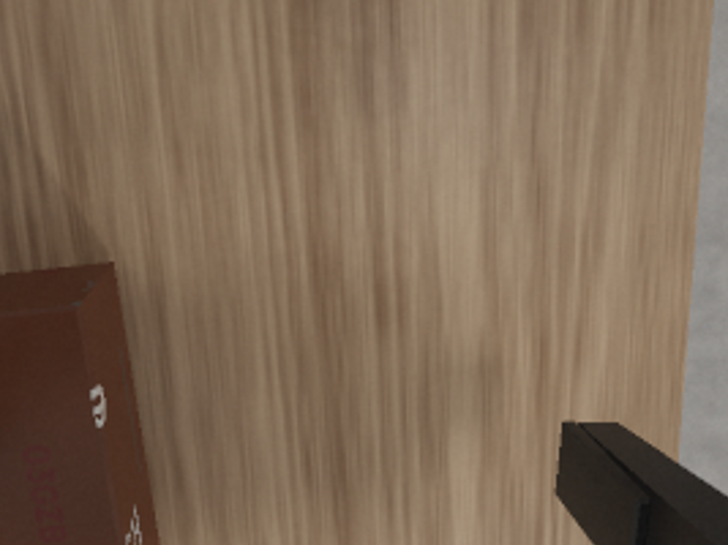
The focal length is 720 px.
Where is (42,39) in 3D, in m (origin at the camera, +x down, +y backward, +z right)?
(-0.043, -0.127, -0.059)

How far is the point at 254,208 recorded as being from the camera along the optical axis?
0.141 metres

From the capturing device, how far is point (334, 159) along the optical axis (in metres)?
0.141

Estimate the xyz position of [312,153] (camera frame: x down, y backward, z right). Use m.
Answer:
(-0.023, -0.140, -0.010)

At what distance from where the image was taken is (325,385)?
15.3 centimetres

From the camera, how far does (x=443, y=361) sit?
0.509ft

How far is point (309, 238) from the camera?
0.473 feet

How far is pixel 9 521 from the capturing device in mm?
120

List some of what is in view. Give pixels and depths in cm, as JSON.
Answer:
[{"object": "box", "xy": [23, 516], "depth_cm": 12.0}]

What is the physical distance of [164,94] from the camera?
133mm

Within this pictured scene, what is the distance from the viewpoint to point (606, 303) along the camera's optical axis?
15.7 cm
